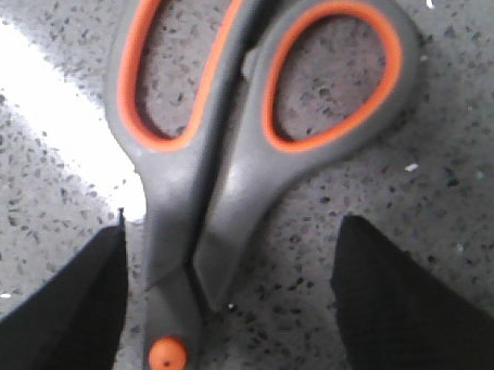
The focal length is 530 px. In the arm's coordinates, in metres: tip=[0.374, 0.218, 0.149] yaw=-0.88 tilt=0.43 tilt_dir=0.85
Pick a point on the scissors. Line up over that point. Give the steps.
Scissors: pixel (205, 206)
Going straight down, the gripper lands at: (241, 244)
Offset right in the picture ≈ -0.009 m
Offset up in the picture ≈ 0.010 m
Picture right, in the arm's axes = (cos(yaw), sin(yaw)) = (cos(-0.88), sin(-0.88)) = (0.637, -0.771)
Picture up, in the arm's axes = (-sin(yaw), cos(yaw)) = (0.771, 0.637)
Move = offset right × picture right + offset up × picture up = -0.009 × (0.637, -0.771) + 0.010 × (0.771, 0.637) = (0.002, 0.013) m
Target = tip + move = (0.374, 0.218) + (0.002, 0.013) = (0.376, 0.231) m
Length of the move = √(0.002² + 0.013²) = 0.013 m
Already lined up (within 0.02 m)? 0.013 < 0.02, so yes
